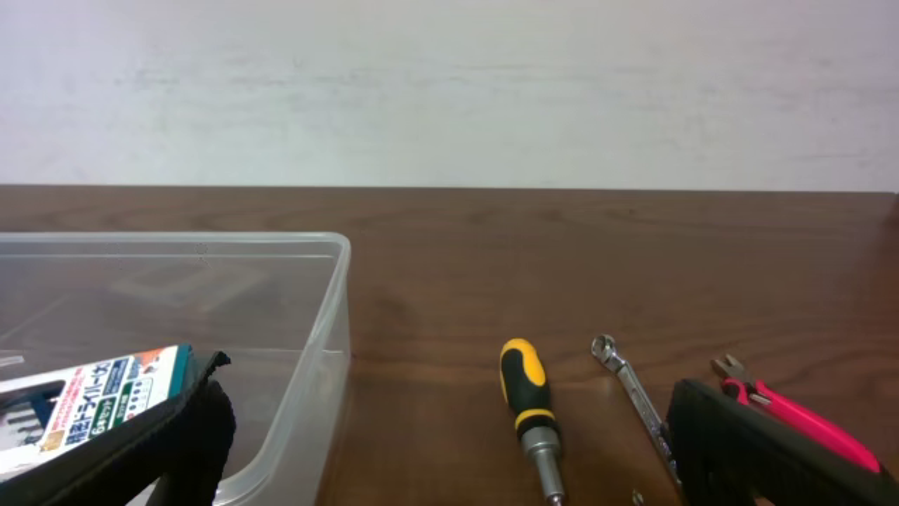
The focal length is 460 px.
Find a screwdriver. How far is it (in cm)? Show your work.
Pixel: (523, 374)
Edges: (516, 428), (553, 416)
Apparent span = sqrt((553 - 516)^2 + (428 - 416)^2) = 39 px
Physical span: about 2.3 cm
Depth = focal length * physical span / apparent span = 460 * 2.3 / 39 = 27.1 cm
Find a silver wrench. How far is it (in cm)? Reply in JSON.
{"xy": [604, 350], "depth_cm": 33.9}
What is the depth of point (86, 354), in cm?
34.5
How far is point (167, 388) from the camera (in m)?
0.28
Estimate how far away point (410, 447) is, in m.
0.28
